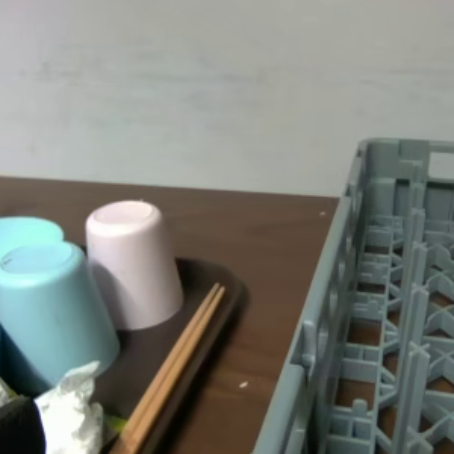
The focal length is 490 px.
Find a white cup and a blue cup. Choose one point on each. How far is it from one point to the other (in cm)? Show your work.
White cup: pixel (127, 241), depth ~ 35.7 cm
Blue cup: pixel (50, 307), depth ~ 30.7 cm
Offset in the image plane ~ 5.4 cm
Depth offset = 35.7 - 30.7 = 5.0 cm
Straight-line distance = sqrt(offset in the image plane**2 + depth offset**2) = sqrt(5.4**2 + 5.0**2) = 7.4 cm
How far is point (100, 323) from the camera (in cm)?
34.1
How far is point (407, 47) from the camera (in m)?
0.526
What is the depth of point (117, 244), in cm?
35.6
